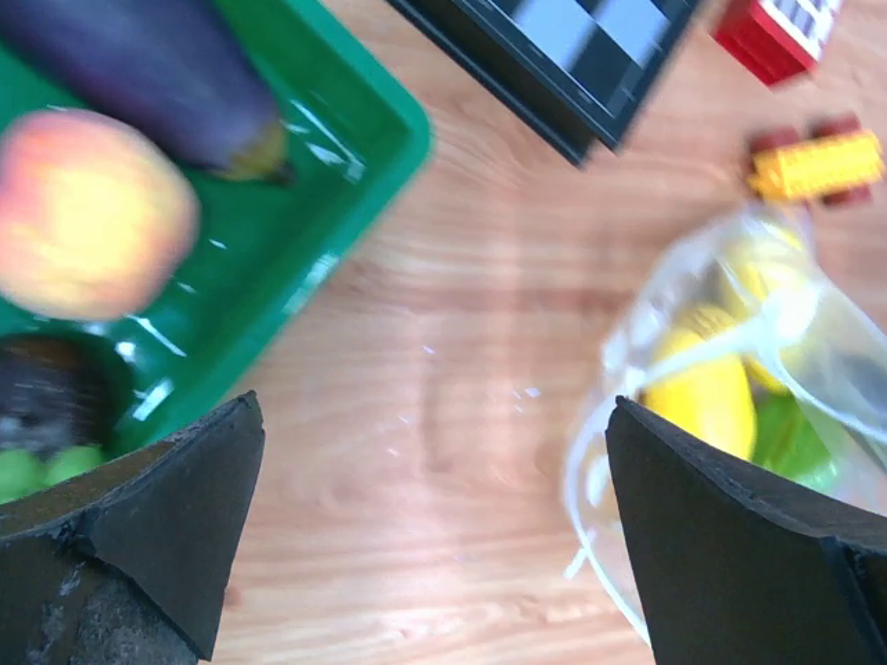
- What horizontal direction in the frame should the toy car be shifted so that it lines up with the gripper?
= left
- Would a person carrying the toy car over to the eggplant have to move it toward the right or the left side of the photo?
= left
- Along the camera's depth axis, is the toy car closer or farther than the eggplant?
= farther
